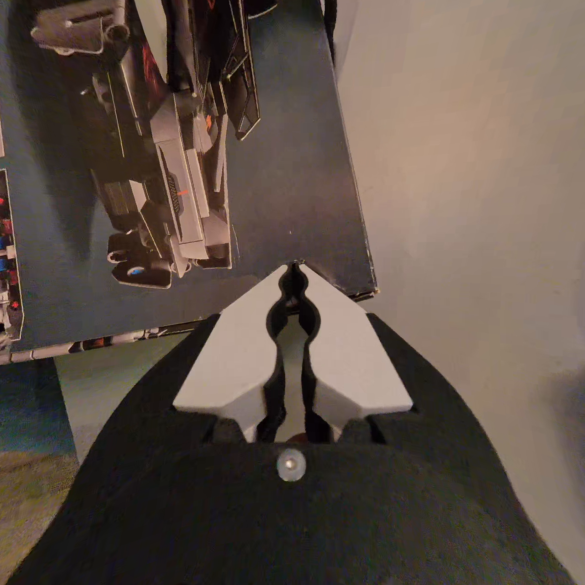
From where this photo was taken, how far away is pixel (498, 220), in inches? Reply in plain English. Pixel (498, 220) lies at roughly 7.2 in from the camera.
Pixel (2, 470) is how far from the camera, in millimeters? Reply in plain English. From the viewpoint of this photo, pixel (2, 470) is 970 mm away.
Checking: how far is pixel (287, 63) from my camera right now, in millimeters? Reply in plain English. In this image, the depth of pixel (287, 63) is roughly 131 mm.
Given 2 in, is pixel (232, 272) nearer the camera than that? No
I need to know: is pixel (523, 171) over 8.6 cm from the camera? Yes
